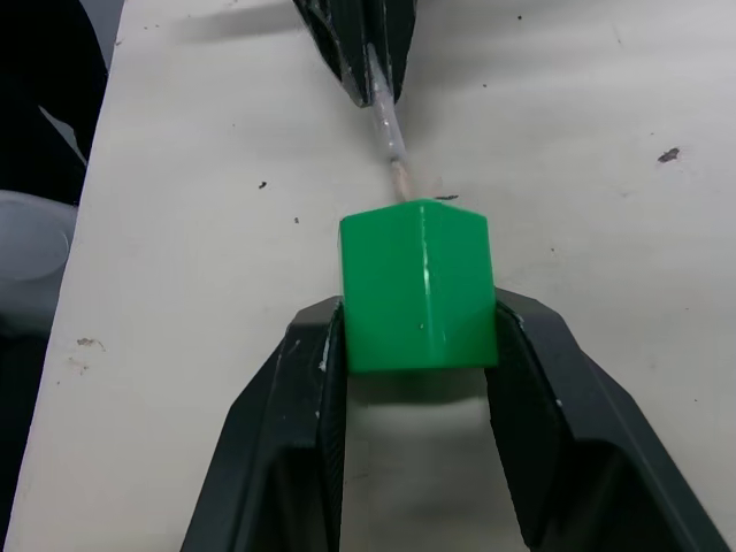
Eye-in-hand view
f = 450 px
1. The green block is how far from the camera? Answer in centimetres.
7.7 cm.
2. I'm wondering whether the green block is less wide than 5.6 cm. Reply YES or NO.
YES.
